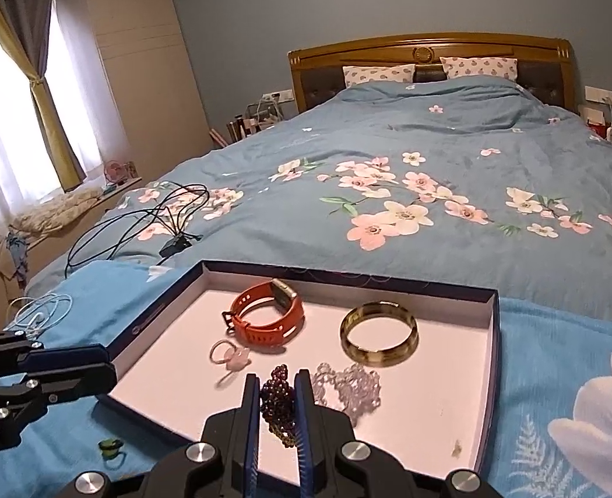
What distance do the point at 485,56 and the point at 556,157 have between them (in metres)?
1.151

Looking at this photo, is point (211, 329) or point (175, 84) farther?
point (175, 84)

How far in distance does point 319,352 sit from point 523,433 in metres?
0.166

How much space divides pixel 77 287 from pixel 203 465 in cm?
51.1

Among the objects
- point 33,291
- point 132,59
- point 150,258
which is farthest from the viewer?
point 132,59

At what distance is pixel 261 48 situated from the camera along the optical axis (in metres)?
2.349

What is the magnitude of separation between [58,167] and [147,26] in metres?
1.292

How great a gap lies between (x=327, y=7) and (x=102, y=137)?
1875 mm

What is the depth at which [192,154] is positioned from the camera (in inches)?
110.97

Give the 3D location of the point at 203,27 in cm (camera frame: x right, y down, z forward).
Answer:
(-77.2, -183.1, 242.6)

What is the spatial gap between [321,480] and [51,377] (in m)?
0.162

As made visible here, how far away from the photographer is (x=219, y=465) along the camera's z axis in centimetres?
7.0

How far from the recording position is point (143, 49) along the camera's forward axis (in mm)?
2239

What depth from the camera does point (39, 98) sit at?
1844mm

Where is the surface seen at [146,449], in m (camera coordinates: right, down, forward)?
(-0.114, 0.142, 0.210)

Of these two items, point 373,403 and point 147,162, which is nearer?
point 373,403

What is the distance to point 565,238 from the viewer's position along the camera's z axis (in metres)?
0.496

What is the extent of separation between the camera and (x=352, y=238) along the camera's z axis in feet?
1.771

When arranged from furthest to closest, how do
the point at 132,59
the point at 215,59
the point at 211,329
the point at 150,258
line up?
the point at 215,59 > the point at 132,59 > the point at 150,258 > the point at 211,329

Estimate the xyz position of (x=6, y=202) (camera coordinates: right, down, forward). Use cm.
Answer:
(-198.5, -40.2, 177.9)

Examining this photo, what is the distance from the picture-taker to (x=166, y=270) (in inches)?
17.58

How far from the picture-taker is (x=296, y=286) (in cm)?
33.8
